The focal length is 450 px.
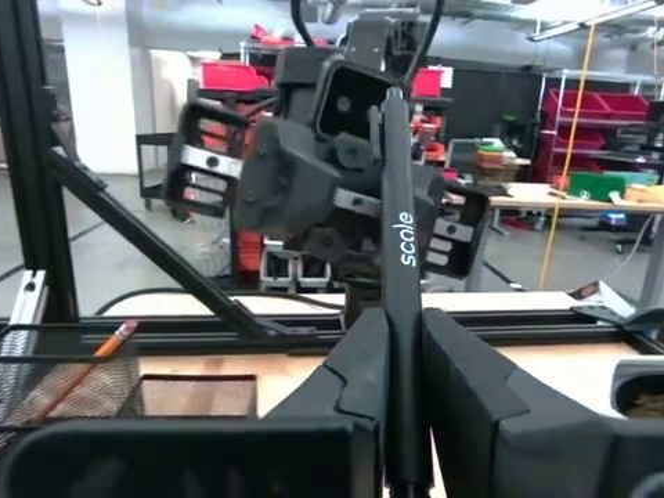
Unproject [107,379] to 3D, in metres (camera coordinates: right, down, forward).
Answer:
(-0.182, 0.106, 0.371)

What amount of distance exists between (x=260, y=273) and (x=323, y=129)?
2.034 m

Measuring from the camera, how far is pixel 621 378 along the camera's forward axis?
0.274 m

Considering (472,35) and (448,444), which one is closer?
(448,444)

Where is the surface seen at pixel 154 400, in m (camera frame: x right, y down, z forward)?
(-0.163, 0.140, 0.419)

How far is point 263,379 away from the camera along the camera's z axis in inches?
19.58

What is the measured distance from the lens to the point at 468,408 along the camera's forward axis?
65mm

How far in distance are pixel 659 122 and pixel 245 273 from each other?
144.86 inches

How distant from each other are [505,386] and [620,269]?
393.3cm

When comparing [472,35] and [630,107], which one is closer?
[630,107]

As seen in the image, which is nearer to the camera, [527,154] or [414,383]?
[414,383]

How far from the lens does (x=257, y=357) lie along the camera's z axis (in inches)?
21.26

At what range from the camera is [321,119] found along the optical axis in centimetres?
27.2

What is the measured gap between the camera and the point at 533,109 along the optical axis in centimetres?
447.7

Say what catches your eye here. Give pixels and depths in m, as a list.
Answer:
- thin dark pen (394, 263): 0.110 m

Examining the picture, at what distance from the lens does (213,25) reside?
442.2cm

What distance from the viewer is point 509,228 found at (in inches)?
177.99

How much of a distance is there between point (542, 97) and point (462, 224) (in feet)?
16.074
